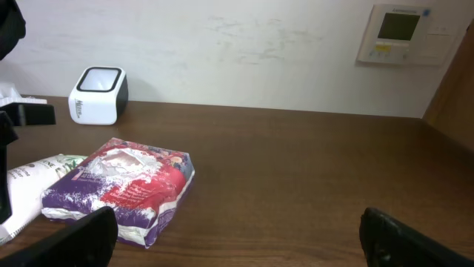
the white Pantene tube seen at (30, 178) left or right of hand ... Left
the white Pantene tube seen at (30, 178) observed depth ... 26 centimetres
